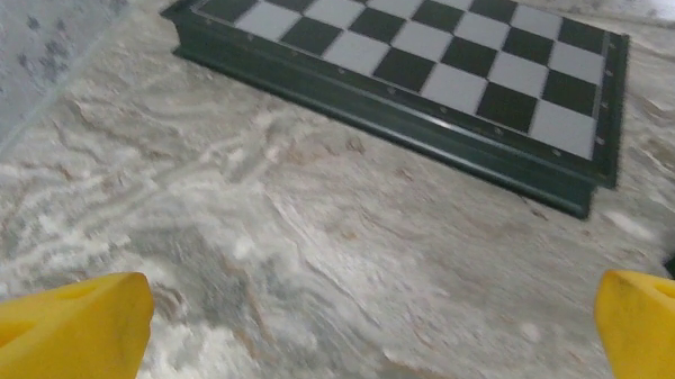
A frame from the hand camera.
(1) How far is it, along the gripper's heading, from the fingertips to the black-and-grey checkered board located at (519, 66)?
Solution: The gripper's remaining advance to be level with the black-and-grey checkered board is 263 mm.
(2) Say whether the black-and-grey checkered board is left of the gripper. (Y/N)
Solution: N
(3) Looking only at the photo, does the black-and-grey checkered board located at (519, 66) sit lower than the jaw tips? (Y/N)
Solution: N.
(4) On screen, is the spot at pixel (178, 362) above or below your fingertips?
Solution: The spot at pixel (178, 362) appears below the fingertips in the 2D image.
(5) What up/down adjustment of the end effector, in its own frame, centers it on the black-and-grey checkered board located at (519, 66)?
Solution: The gripper's vertical error to the black-and-grey checkered board located at (519, 66), expressed in its own frame, is 30 mm down.
